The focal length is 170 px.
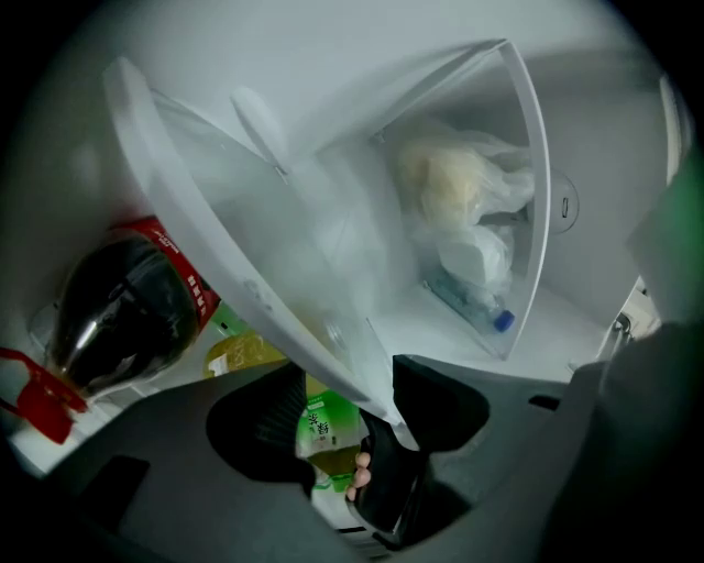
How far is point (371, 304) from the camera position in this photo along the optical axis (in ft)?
1.432

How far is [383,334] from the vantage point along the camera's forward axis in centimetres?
39.2

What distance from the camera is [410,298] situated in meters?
0.439

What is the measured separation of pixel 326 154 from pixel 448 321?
425 mm

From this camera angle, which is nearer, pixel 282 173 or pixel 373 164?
pixel 282 173

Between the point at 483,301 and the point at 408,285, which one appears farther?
the point at 408,285

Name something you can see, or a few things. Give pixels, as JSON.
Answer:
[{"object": "cola bottle", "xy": [122, 320]}, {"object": "shelf", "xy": [254, 254]}]

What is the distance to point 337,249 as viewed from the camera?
347mm

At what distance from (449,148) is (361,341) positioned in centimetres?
41.5

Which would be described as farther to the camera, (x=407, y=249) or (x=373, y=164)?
(x=407, y=249)

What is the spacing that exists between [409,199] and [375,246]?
125mm

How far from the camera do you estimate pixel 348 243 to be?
1.146 ft

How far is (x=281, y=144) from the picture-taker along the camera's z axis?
5.78 inches

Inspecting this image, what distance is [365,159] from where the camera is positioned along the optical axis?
28.4cm

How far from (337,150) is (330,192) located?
3.27 inches

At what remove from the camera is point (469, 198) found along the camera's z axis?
7.37 inches

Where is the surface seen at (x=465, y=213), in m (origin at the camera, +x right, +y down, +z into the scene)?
(0.160, -0.094, 0.200)

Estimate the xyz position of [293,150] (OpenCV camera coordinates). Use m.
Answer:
(-0.080, -0.175, 0.183)
